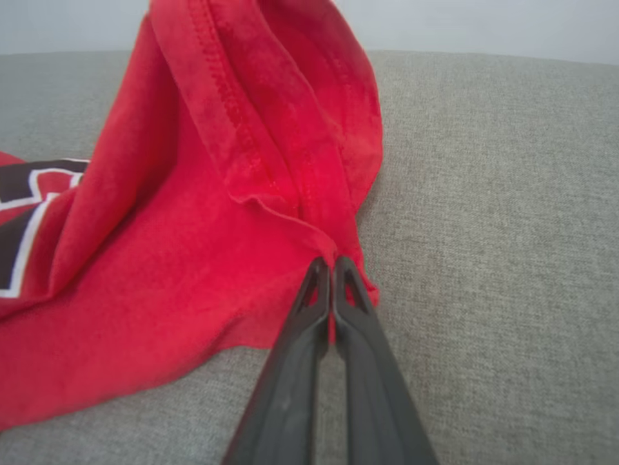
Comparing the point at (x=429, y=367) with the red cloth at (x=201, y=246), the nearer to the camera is the point at (x=429, y=367).
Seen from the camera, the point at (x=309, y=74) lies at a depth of 114 mm.
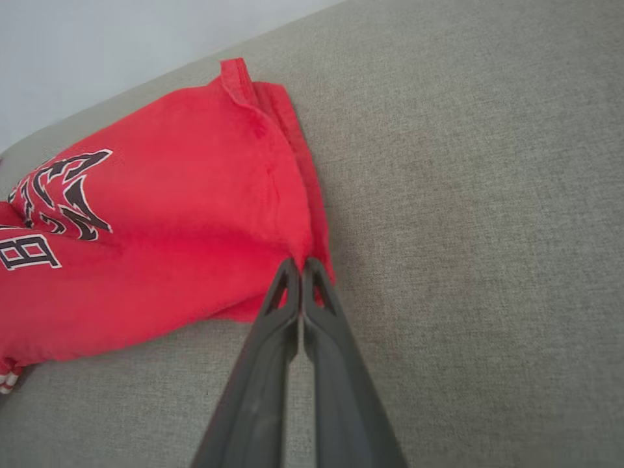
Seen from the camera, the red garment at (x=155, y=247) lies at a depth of 200 mm.
